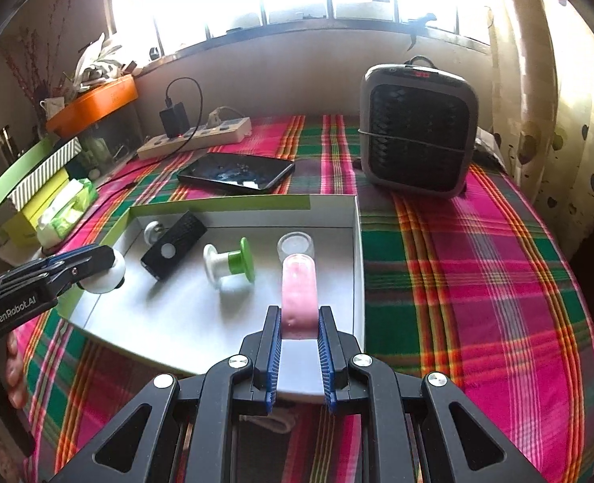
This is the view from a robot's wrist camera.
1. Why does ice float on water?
Ice floats because water expands as it freezes, making ice less dense than liquid water.
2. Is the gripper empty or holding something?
The gripper is holding a pink object between its jaws.
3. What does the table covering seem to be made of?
Woven fabric
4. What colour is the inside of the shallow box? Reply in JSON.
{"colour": "white"}
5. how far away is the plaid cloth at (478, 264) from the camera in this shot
Around 16.9 centimetres.
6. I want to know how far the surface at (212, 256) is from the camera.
Around 16.5 centimetres.
